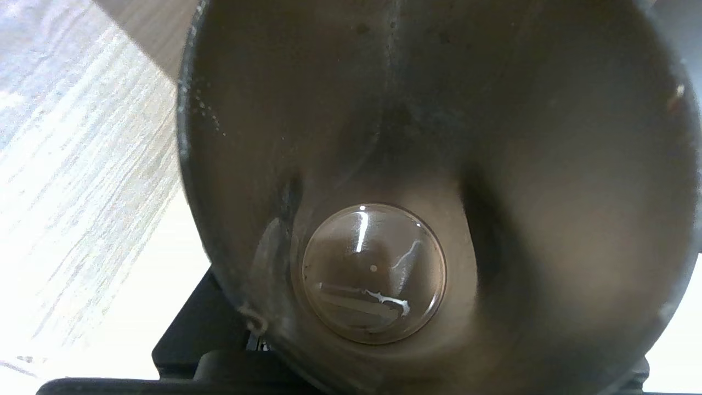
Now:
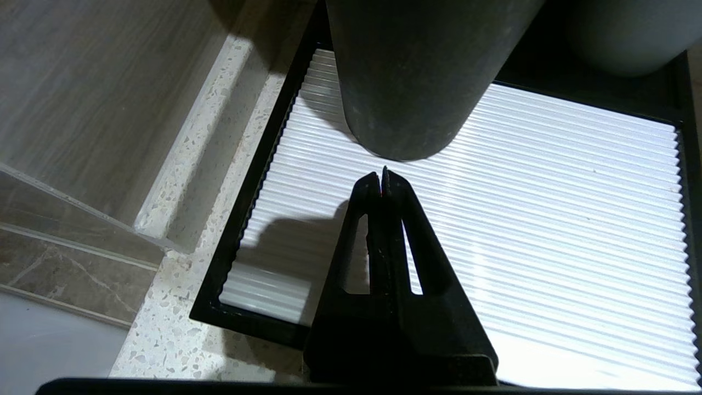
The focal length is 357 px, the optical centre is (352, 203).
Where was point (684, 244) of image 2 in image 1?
out of view
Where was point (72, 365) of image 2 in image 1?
out of view
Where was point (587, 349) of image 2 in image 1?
out of view
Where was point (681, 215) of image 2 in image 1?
out of view
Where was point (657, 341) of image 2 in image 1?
out of view
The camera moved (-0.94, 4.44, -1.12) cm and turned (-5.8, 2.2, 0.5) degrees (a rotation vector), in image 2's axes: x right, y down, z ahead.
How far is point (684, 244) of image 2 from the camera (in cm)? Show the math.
In image 1: out of view, so can't triangulate
Depth by eye ≈ 16.9 cm
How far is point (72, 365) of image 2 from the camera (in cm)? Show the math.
In image 1: out of view, so can't triangulate
Depth by eye ≈ 42.6 cm
